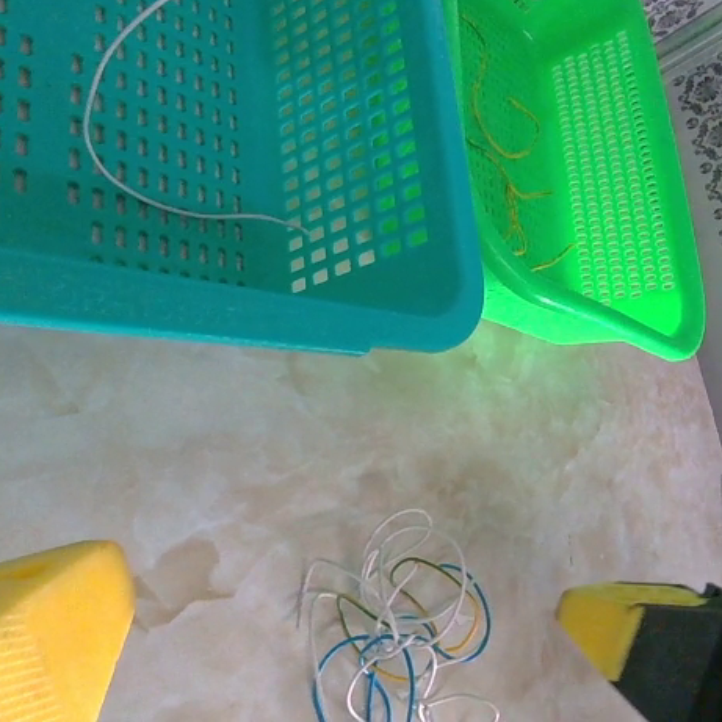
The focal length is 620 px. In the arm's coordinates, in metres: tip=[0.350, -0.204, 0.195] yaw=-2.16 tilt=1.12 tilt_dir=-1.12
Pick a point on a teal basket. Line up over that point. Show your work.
Teal basket: pixel (284, 94)
Going straight down, the gripper lands at: (58, 604)
Offset right in the image ≈ 0.038 m
Offset up in the image ≈ 0.241 m
Image right, in the arm's axes = (cos(yaw), sin(yaw)) = (cos(-2.16), sin(-2.16)) = (-0.556, -0.831)
Image up, in the arm's axes = (-sin(yaw), cos(yaw)) = (0.831, -0.556)
Move = offset right · image right + offset up · image up = 0.038 · (-0.556, -0.831) + 0.241 · (0.831, -0.556) = (0.179, -0.166) m
Goal = tip + move = (0.350, -0.204) + (0.179, -0.166) = (0.529, -0.370) m
Distance to move = √(0.179² + (-0.166)²) = 0.244 m
Lined up to begin with (within 0.02 m)? 0.244 ≥ 0.02, so no
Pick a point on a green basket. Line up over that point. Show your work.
Green basket: pixel (591, 260)
Going straight down, the gripper lands at: (58, 604)
Offset right in the image ≈ 0.314 m
Offset up in the image ≈ 0.266 m
Image right, in the arm's axes = (cos(yaw), sin(yaw)) = (cos(-2.16), sin(-2.16)) = (-0.556, -0.831)
Image up, in the arm's axes = (-sin(yaw), cos(yaw)) = (0.831, -0.556)
Move = offset right · image right + offset up · image up = 0.314 · (-0.556, -0.831) + 0.266 · (0.831, -0.556) = (0.046, -0.409) m
Goal = tip + move = (0.350, -0.204) + (0.046, -0.409) = (0.396, -0.613) m
Distance to move = √(0.046² + (-0.409)²) = 0.412 m
Lined up to begin with (within 0.02 m)? 0.412 ≥ 0.02, so no
